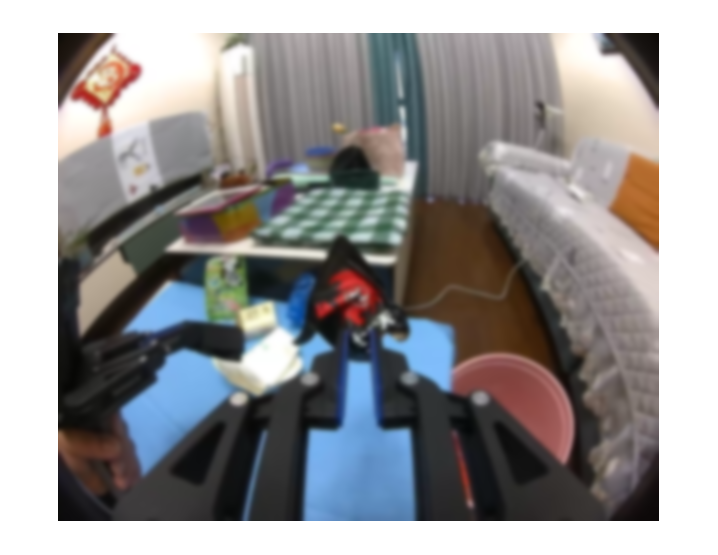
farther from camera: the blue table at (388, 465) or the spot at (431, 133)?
spot at (431, 133)
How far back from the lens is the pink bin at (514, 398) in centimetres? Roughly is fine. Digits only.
30
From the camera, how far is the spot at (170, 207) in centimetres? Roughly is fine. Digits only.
108
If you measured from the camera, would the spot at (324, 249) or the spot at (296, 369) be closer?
spot at (296, 369)
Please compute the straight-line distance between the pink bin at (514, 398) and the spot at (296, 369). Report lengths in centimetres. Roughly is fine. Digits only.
37
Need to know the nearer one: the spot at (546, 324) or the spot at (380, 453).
spot at (380, 453)
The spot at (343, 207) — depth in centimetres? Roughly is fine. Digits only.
46
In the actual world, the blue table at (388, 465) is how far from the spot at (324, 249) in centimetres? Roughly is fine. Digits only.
30
